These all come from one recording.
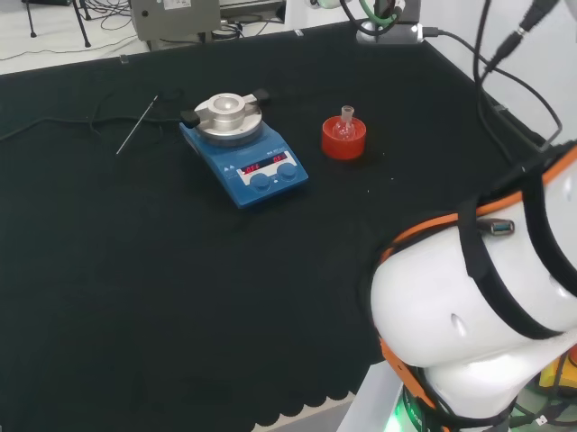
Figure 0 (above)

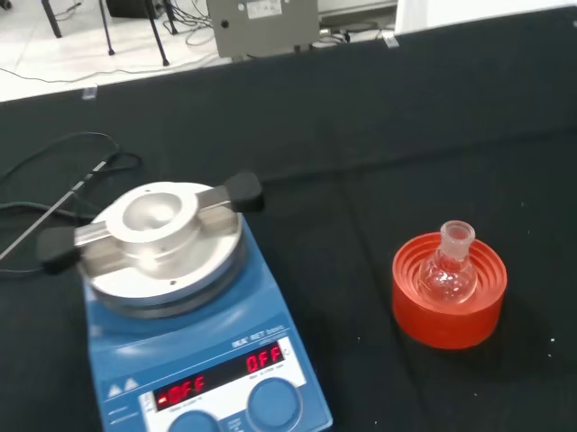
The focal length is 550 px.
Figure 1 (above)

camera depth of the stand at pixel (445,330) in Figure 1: 45.9 centimetres
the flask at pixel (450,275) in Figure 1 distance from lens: 46.4 centimetres
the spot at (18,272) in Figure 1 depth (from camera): 60.0 centimetres
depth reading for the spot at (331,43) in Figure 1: 253.4 centimetres
